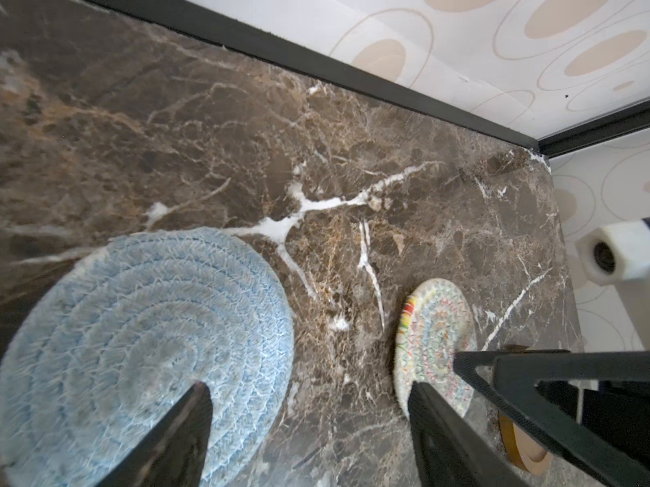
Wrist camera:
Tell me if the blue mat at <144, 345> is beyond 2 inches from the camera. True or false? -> True
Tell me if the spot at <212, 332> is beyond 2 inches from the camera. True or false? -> True
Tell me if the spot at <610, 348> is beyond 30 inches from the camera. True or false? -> False
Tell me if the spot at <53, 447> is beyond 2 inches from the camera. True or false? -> True
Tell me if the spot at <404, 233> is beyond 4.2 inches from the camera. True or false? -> True
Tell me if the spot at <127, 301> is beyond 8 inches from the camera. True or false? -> False
